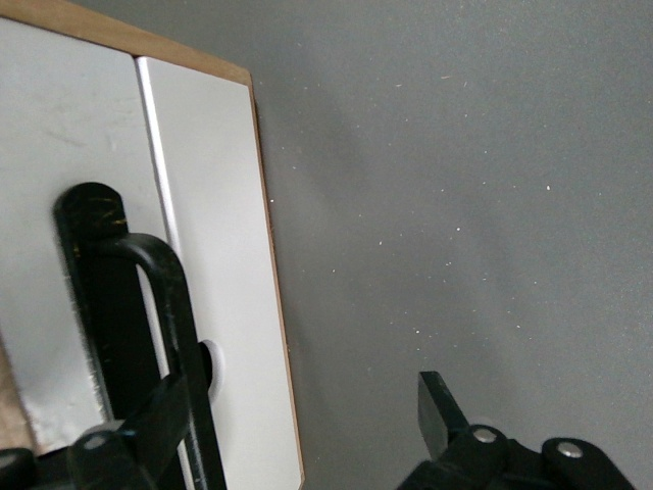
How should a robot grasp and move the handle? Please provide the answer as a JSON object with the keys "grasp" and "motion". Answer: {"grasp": "Close the jaws firmly around the bar of the handle, placing one jaw through the gap behind it.", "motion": "Pull slowly and steadily, and stop if there is strong resistance."}
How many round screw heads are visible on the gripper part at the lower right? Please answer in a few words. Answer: Two screw heads
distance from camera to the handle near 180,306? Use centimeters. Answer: 15.3
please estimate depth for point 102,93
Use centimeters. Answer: 15.8
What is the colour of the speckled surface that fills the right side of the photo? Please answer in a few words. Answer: Grey
